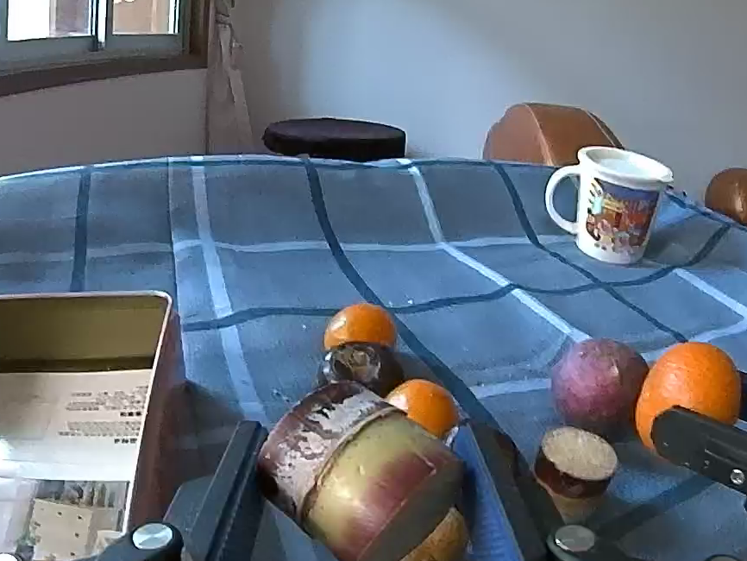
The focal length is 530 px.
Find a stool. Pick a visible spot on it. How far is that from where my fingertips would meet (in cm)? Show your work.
Where the fingertips would meet: pixel (356, 436), depth ≈ 13.1 cm
Stool: pixel (321, 137), depth ≈ 210.3 cm
Forward = object depth − fingertip depth = 210.3 − 13.1 = 197.2 cm
Right of the fingertips ≈ -14.9 cm
Down from the fingertips ≈ -69.3 cm
Straight-line distance = √(forward² + right² + down²) = √(197.2² + (-14.9)² + (-69.3)²) = 209.6 cm
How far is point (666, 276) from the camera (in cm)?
44.4
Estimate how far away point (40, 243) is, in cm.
36.5
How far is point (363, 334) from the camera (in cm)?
27.5
